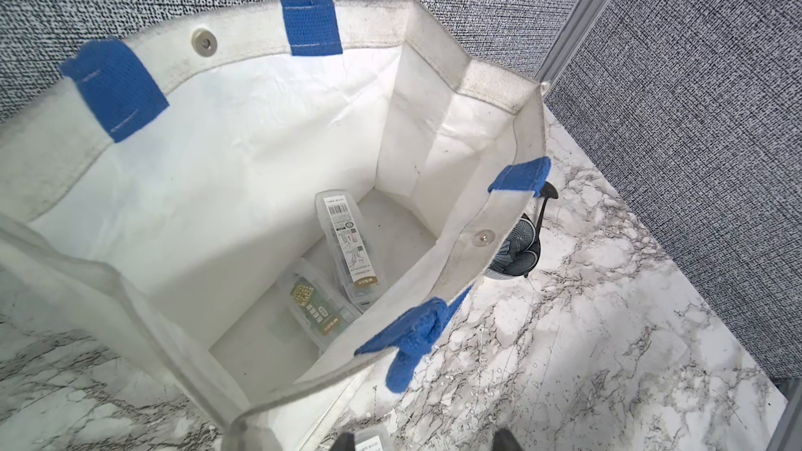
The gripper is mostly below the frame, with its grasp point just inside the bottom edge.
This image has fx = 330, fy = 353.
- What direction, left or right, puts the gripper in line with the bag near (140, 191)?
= left
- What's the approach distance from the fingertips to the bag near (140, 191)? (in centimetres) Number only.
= 12.5
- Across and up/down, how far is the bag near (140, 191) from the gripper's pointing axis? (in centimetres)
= left 16.2 / up 3.6
